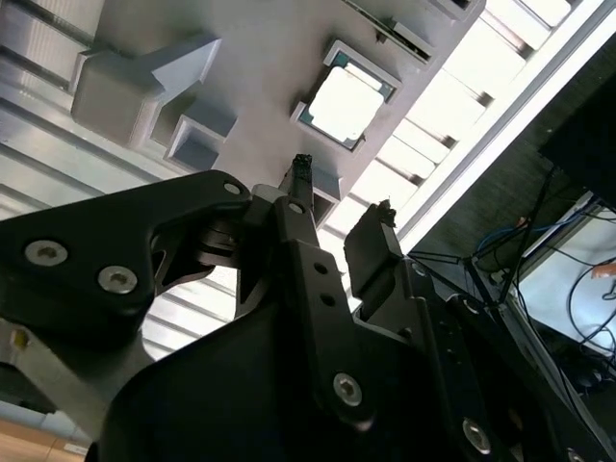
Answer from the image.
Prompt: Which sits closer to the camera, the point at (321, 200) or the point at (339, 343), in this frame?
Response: the point at (339, 343)

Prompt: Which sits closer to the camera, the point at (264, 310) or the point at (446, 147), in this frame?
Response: the point at (264, 310)

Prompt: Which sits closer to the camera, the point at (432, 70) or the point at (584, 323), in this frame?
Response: the point at (432, 70)

